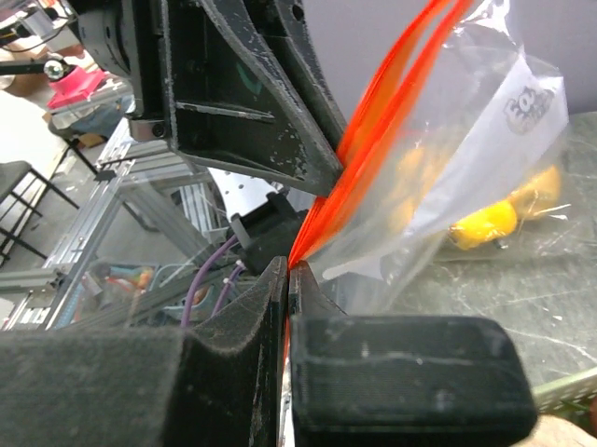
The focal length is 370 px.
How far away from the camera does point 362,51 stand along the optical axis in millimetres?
530

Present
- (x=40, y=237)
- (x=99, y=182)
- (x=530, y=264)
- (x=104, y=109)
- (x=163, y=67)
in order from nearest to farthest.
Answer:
(x=163, y=67), (x=530, y=264), (x=99, y=182), (x=104, y=109), (x=40, y=237)

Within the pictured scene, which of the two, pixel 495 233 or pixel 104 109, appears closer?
pixel 495 233

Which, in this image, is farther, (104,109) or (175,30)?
(104,109)

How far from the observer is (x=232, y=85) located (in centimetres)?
15.0

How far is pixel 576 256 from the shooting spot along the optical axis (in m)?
0.403

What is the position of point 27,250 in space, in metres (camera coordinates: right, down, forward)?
(-1.725, 0.181, 2.250)

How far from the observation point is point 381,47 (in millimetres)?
521

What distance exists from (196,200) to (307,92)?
1.095 meters

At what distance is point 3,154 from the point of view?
7.720 feet

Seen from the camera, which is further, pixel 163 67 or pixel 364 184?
pixel 163 67

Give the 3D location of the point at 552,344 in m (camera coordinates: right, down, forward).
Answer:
(0.244, 0.122, 0.358)

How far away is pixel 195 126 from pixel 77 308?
0.640m

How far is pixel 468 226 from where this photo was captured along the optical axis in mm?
396

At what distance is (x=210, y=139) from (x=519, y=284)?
38.3cm

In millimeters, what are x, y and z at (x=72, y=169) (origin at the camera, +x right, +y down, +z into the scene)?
(-1711, -381, 2665)

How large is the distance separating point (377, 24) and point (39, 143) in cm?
293.7

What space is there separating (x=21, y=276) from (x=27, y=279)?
23mm

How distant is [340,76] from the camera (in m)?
0.565

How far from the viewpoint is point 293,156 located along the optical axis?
140 mm

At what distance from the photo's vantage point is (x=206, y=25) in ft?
0.494

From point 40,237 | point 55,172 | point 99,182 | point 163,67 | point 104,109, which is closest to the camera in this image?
point 163,67
